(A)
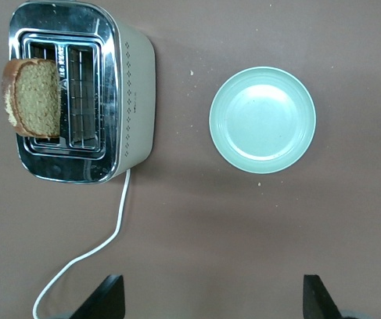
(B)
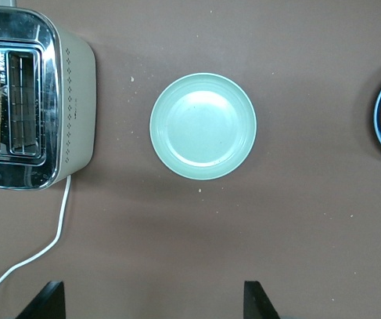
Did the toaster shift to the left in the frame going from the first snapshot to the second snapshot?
Yes
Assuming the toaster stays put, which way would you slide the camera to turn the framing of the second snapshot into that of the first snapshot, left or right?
Left
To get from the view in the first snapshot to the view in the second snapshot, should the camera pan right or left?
Right
